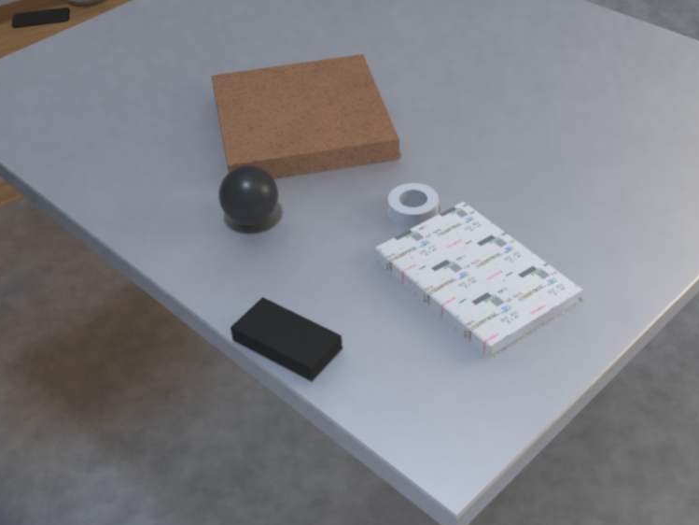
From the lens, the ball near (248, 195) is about 1012 mm away.
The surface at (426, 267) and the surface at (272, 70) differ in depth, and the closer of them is the surface at (426, 267).
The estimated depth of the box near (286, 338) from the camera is 898 mm.
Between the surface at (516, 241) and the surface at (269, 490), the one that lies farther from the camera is the surface at (269, 490).
